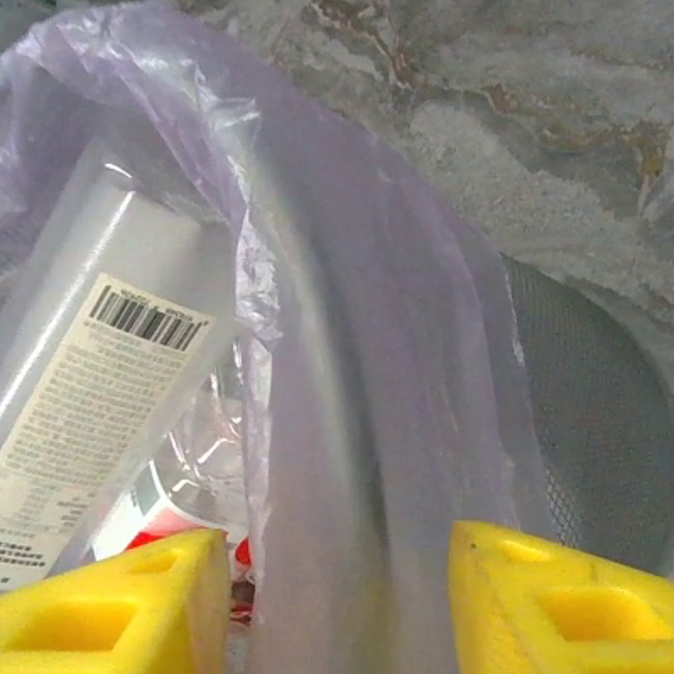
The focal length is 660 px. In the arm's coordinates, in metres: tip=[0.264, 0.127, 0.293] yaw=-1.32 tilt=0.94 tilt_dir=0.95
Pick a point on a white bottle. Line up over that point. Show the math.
White bottle: at (59, 407)
Spot straight below the gripper: (339, 556)
Gap right in the image: about -0.114 m
Gap up in the image: about 0.028 m
Image right, in the arm's axes = (cos(yaw), sin(yaw)) = (cos(-1.32), sin(-1.32)) = (0.248, -0.969)
Image up, in the arm's axes = (-sin(yaw), cos(yaw)) = (0.969, 0.248)
Move = gap right * image right + gap up * image up = -0.114 * (0.248, -0.969) + 0.028 * (0.969, 0.248) = (-0.001, 0.117) m
New position = tip + move = (0.264, 0.127) + (-0.001, 0.117) = (0.263, 0.244) m
Distance to move = sqrt((-0.001)^2 + 0.117^2) = 0.117 m
Lined up already (within 0.02 m)? 0.117 >= 0.02, so no
